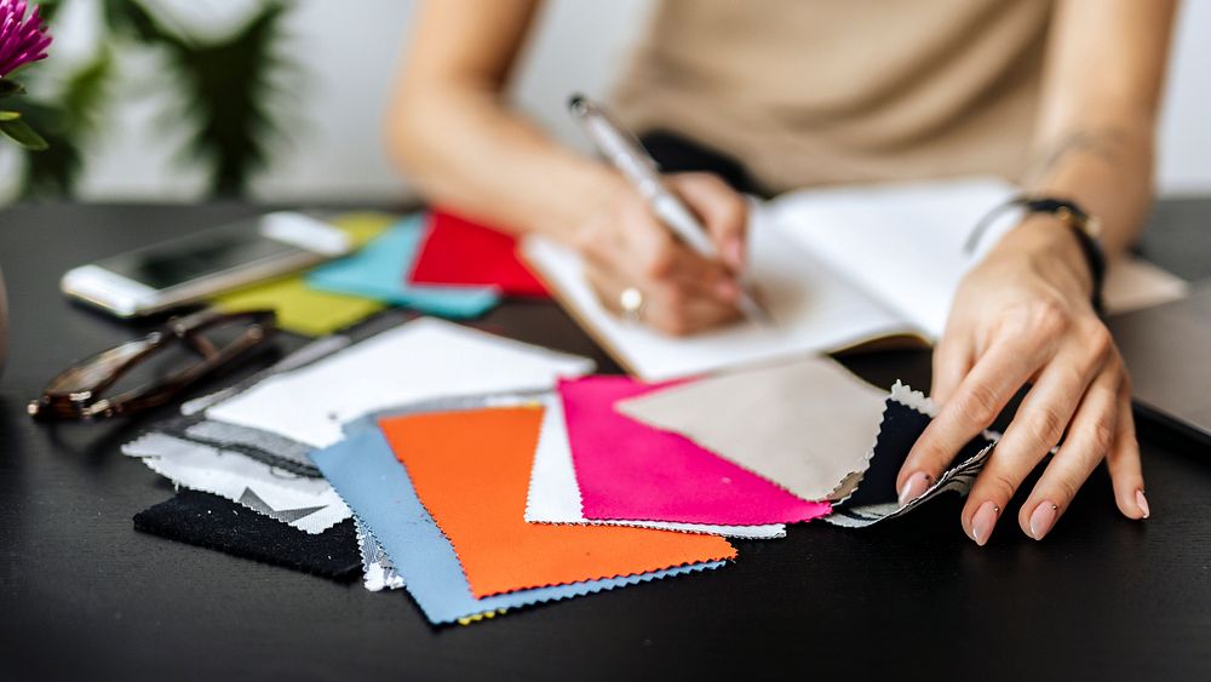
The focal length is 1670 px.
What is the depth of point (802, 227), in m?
0.679
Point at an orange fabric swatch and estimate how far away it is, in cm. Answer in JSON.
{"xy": [495, 506], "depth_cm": 47.2}
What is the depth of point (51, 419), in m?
0.524
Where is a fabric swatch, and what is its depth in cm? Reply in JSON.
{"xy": [424, 536], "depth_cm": 46.1}
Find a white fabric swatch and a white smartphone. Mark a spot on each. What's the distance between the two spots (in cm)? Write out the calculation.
White fabric swatch: at (395, 379), depth ~ 54.9 cm
White smartphone: at (205, 263), depth ~ 62.8 cm
Gap across the image ~ 9.1 cm
Depth gap = 62.8 - 54.9 = 7.9 cm
Total distance = sqrt(gap across the image**2 + depth gap**2) = sqrt(9.1**2 + 7.9**2) = 12.1 cm
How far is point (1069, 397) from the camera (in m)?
0.495
